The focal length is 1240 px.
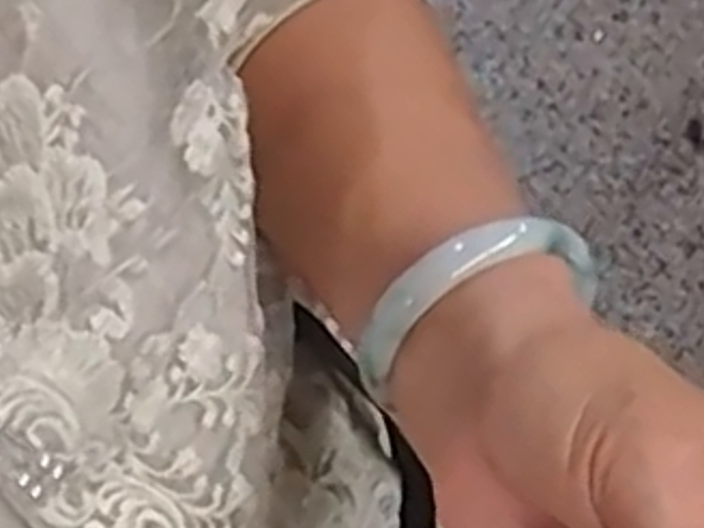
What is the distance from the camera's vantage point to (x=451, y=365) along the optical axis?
0.300 m

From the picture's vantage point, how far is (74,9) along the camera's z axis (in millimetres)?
273

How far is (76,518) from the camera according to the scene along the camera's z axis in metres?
0.313

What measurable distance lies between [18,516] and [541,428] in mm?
125

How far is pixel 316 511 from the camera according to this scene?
41.2 centimetres

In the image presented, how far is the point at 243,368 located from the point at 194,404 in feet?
0.062

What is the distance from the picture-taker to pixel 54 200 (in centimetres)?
27.6

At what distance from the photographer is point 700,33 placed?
4.354ft

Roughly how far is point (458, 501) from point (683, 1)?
117.0 centimetres

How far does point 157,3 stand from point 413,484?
0.230 m

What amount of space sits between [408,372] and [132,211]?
0.258 ft

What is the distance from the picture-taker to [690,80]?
4.284ft

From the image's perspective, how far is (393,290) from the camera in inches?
12.58

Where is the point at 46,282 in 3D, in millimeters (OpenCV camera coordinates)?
(-66, 4, 281)

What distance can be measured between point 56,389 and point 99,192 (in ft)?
0.150

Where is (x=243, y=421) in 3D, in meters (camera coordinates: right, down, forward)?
(-0.030, 0.044, 0.350)

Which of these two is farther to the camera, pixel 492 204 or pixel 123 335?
pixel 492 204

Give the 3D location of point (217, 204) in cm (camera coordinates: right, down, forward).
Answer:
(-3.5, -1.6, 34.1)

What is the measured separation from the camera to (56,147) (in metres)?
0.274
